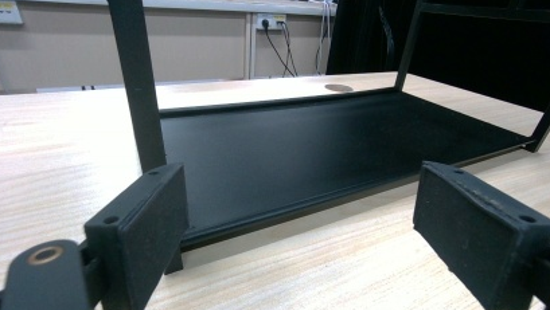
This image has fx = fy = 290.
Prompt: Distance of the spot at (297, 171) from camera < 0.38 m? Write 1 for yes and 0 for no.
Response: 1

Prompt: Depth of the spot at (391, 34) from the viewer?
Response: 1.257 m

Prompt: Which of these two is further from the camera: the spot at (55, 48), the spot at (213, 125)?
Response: The spot at (55, 48)

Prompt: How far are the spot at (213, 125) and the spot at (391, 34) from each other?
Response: 1.245 m

